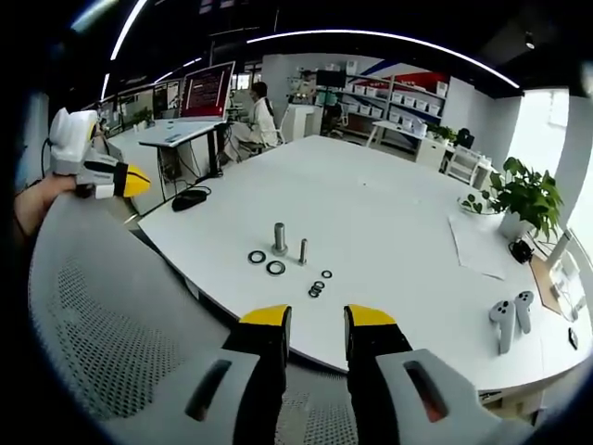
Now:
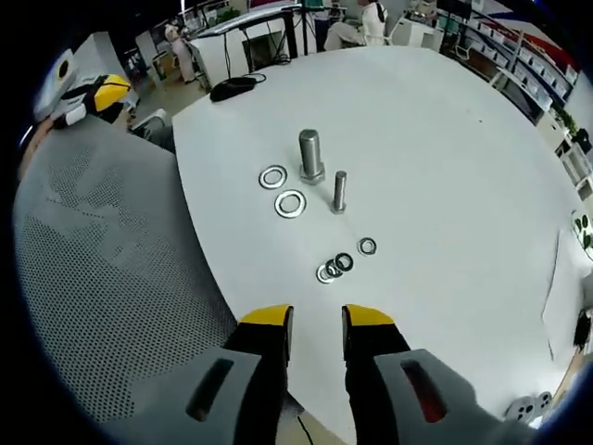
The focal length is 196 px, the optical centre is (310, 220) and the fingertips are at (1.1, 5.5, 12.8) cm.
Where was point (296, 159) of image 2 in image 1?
[266, 244]
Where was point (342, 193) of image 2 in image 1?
[305, 252]
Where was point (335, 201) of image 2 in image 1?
[301, 258]
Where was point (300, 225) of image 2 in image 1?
[285, 277]
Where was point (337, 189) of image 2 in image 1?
[302, 250]
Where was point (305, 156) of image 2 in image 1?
[277, 239]
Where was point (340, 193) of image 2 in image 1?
[304, 252]
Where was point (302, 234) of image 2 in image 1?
[288, 281]
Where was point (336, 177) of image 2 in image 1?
[302, 243]
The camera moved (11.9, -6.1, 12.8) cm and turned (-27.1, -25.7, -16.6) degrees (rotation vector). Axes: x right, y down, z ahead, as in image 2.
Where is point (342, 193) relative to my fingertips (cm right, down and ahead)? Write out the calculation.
Same point in image 1: (305, 252)
Lens distortion: small
Without the rotation = (305, 252) rotated by (27.1, 25.7, 16.6) degrees = (405, 167)
Parallax in x = 405 - 342 = 63 px
Pixels from centre = 405 - 310 = 95 px
Depth = (focal length * move right - pixels from centre * move ahead) / parallax = (196 * 11.9 - 95 * 12.8) / 63 = (2332.4 - 1216) / 63 = 1116.4 / 63 = 17.7 cm
Right of the camera = (x - centre x) * depth / focal length = (342 - 310) * 17.7 / 196 = 2.9 cm
Down from the camera = (y - centre y) * depth / focal length = (193 - 220) * 17.7 / 196 = -2.4 cm
Offset = (right, down, depth) - fingertips = (2.9, -2.4, 17.7) - (1.1, 5.5, 12.8) = (1.8, -7.9, 4.9) cm
Between the fingers? no
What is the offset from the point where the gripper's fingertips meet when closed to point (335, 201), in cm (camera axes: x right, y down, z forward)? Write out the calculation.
Same point in image 1: (301, 258)
Lens distortion: small
Without the rotation = (301, 258) rotated by (27.1, 25.7, 16.6) degrees = (398, 172)
Parallax in x = 398 - 335 = 63 px
Pixels from centre = 398 - 310 = 88 px
Depth = (focal length * move right - pixels from centre * move ahead) / parallax = (196 * 11.9 - 88 * 12.8) / 63 = (2332.4 - 1126.4) / 63 = 1206 / 63 = 19.1 cm
Right of the camera = (x - centre x) * depth / focal length = (335 - 310) * 19.1 / 196 = 2.4 cm
Down from the camera = (y - centre y) * depth / focal length = (201 - 220) * 19.1 / 196 = -1.9 cm
Offset = (right, down, depth) - fingertips = (2.4, -1.9, 19.1) - (1.1, 5.5, 12.8) = (1.3, -7.4, 6.3) cm
Between the fingers? no
